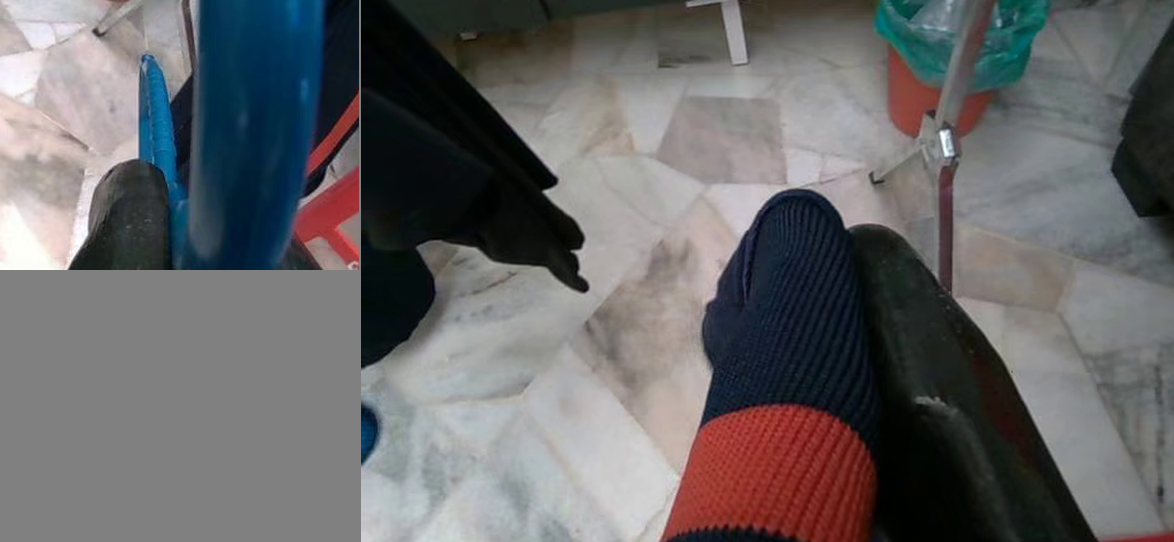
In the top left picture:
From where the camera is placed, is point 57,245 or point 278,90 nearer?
point 278,90

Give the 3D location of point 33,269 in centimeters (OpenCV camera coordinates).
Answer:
(-26.1, 24.0, 81.6)

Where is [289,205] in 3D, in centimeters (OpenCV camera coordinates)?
(1.2, 0.8, 5.3)

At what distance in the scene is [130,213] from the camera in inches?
2.69

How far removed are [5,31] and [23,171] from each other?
40.3 centimetres

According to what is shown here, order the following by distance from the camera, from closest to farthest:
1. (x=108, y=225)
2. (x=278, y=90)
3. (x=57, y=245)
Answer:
(x=278, y=90) → (x=108, y=225) → (x=57, y=245)

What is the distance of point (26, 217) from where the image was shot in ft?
2.844

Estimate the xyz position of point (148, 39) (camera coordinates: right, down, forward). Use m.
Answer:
(-0.083, -0.247, 1.222)

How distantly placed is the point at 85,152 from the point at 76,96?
15.4 cm

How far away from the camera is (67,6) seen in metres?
1.225

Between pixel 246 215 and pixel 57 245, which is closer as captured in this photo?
pixel 246 215

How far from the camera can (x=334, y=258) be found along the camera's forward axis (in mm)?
976

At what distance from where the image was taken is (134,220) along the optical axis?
6.7cm

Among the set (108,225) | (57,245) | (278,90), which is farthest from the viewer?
(57,245)

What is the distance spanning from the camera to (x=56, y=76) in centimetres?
108.1

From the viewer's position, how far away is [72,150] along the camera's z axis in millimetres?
974

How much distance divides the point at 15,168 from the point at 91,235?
2.992ft

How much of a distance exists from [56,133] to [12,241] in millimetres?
256

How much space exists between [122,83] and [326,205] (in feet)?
1.756

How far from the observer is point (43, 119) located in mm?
1004

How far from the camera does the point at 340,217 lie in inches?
33.51

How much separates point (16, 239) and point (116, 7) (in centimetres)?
69.5
